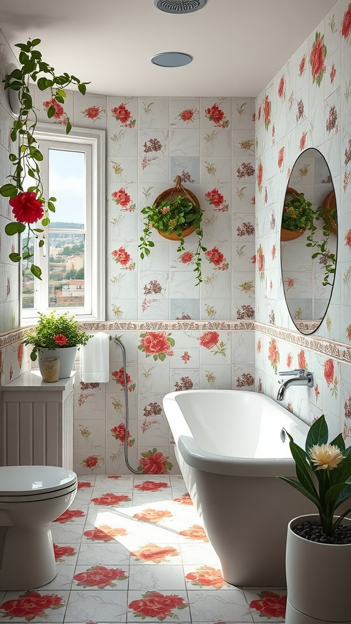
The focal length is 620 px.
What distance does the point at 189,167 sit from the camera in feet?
14.1

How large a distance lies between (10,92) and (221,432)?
236 centimetres

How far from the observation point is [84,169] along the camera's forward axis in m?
4.33

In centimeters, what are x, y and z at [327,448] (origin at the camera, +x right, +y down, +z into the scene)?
(52, 47, 212)

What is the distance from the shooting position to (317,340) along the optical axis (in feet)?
9.74

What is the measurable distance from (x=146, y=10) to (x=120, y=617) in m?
2.63

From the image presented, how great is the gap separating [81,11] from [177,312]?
206cm

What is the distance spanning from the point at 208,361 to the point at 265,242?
91cm

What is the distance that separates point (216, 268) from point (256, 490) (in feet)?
6.99

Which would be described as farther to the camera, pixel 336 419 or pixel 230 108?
pixel 230 108

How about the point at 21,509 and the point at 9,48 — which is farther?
the point at 9,48

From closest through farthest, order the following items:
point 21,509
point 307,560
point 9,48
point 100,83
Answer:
point 307,560, point 21,509, point 9,48, point 100,83

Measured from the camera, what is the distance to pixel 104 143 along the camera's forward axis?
4.24 m

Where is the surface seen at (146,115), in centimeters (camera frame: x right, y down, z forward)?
(-20, -136, 426)

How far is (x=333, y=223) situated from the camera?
9.05 ft

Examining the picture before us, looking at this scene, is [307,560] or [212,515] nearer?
[307,560]

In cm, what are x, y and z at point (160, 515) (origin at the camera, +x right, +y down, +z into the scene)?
(-9, 117, 354)

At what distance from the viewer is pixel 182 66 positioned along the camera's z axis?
3.64 m

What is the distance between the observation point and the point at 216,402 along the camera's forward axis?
4.03 meters

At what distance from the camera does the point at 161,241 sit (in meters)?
4.30

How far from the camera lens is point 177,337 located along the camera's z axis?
4.29 metres

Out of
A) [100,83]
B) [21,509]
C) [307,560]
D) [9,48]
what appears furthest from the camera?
[100,83]

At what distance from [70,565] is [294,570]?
1.23m
